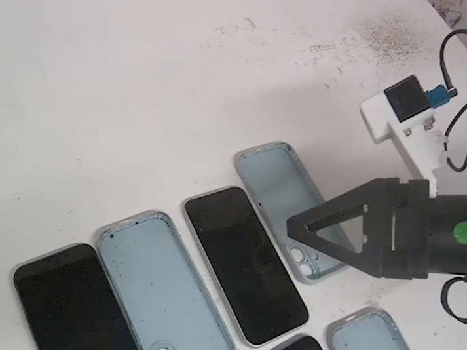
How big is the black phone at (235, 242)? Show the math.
Physical size: about 14.5 cm
Edge pixels: (210, 193), (281, 334)
Size in pixels = sqrt((281 - 210)^2 + (334 - 193)^2) = 158 px
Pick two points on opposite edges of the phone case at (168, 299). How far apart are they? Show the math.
Physical size: about 7.4 cm
Edge pixels: (127, 319), (202, 283)
Size in pixels = sqrt((202 - 127)^2 + (319 - 283)^2) = 83 px
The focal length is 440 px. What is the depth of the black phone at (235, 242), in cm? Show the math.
Depth = focal length * physical size / size in pixels = 440 * 14.5 / 158 = 40.4 cm
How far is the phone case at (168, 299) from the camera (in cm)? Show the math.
Depth = focal length * physical size / size in pixels = 440 * 7.4 / 83 = 39.2 cm
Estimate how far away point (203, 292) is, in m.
0.40
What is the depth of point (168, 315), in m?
0.38
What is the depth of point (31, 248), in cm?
38.6
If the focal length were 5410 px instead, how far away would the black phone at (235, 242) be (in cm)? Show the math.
Depth = focal length * physical size / size in pixels = 5410 * 14.5 / 158 = 496.5 cm
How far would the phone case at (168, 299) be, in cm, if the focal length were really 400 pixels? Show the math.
Depth = focal length * physical size / size in pixels = 400 * 7.4 / 83 = 35.7 cm
